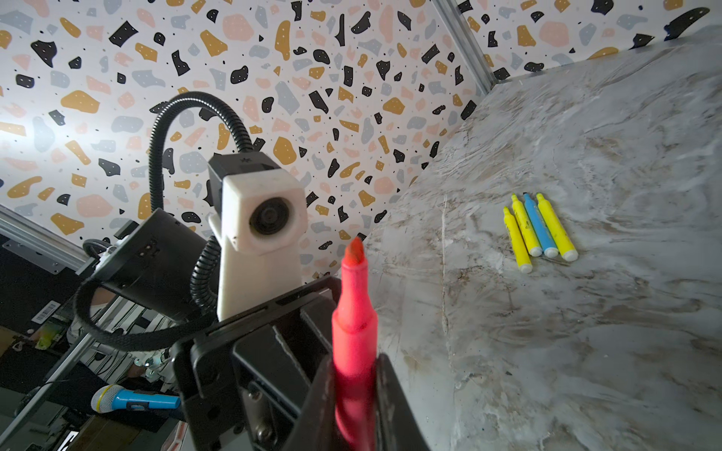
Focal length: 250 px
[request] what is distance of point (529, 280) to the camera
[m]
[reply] I'd say 0.332 meters.
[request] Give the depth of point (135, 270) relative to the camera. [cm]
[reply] It's roughly 15.8 centimeters from the lens.
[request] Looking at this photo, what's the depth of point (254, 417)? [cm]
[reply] About 12.0 centimeters.
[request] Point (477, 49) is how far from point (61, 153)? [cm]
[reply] Approximately 102.0 centimeters.
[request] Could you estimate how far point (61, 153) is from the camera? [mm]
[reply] The depth is 538 millimeters.
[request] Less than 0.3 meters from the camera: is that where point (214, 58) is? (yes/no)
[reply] no
